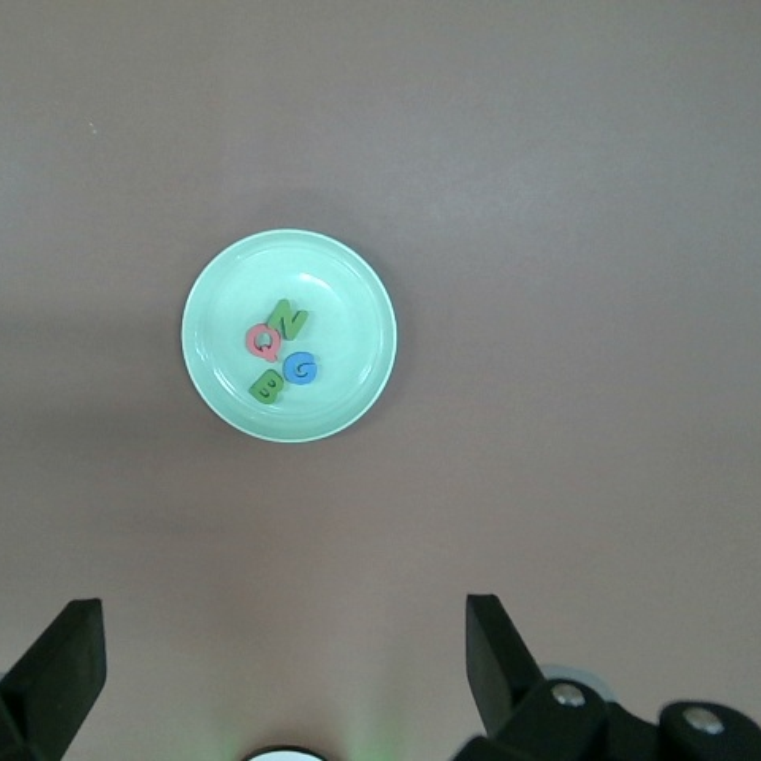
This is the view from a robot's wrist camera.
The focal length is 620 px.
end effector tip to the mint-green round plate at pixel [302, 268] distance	44.1 cm
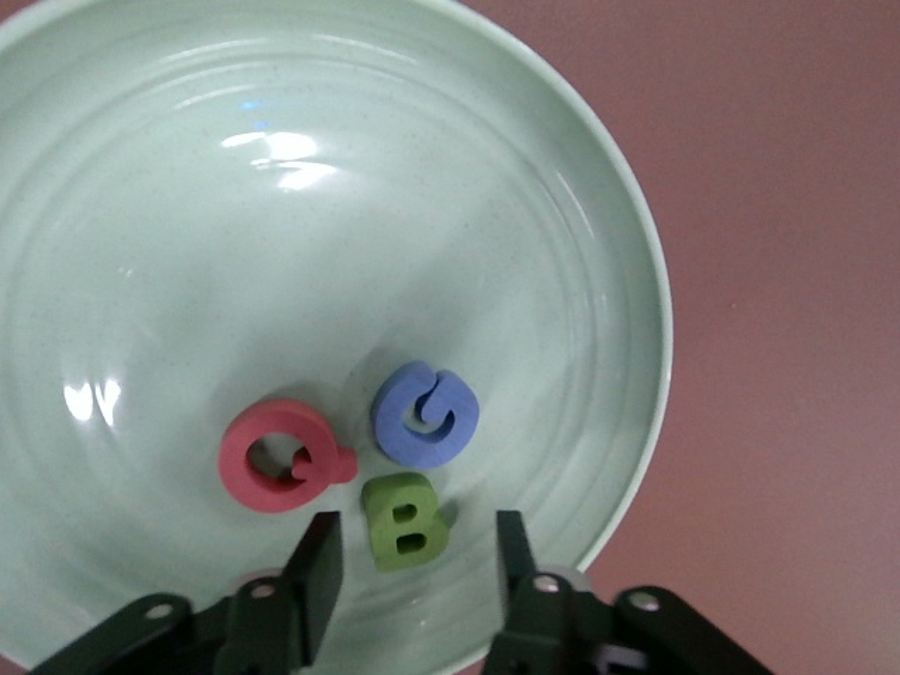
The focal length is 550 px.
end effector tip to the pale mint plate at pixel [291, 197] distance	10.4 cm
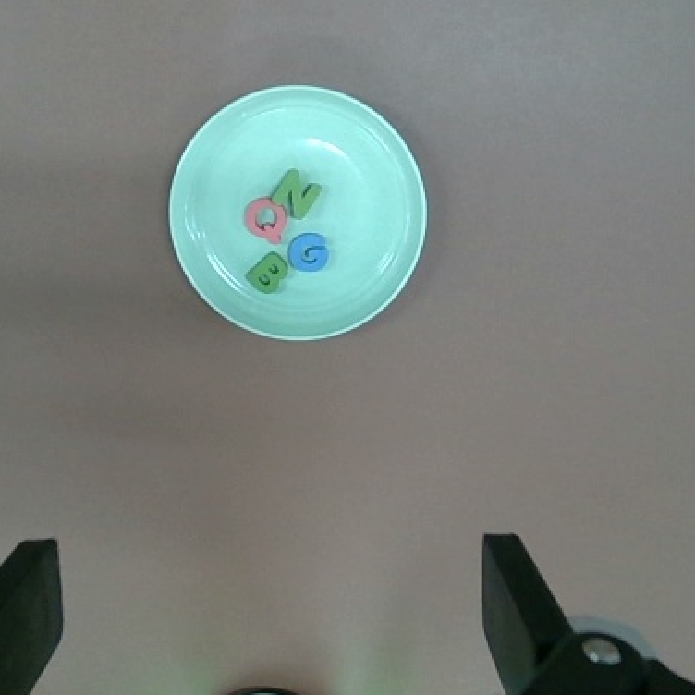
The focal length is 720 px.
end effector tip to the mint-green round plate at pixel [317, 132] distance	43.1 cm
